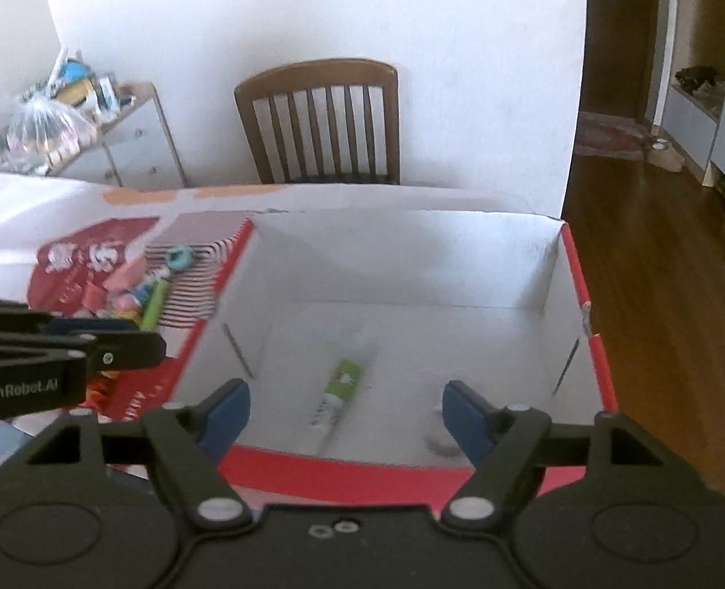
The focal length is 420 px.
**How much distance separates the camera from the spot at (214, 124)? Roughly is fine.**
121 centimetres or so.

**How much distance separates the camera from the spot at (637, 129)? Roughly is fine.**
218 centimetres or so.

**How much distance separates the camera from the spot at (551, 153)? Roughly is fine.**
115 centimetres or so.

**How much distance separates the camera from the spot at (187, 191)? Roughly is fine.**
64 centimetres or so.

**How much distance separates the camera from the spot at (382, 141)? Roughly is fine.**
117 centimetres or so.

**How much distance separates the camera from the spot at (112, 125)? Roughly is fine.**
96 centimetres or so.

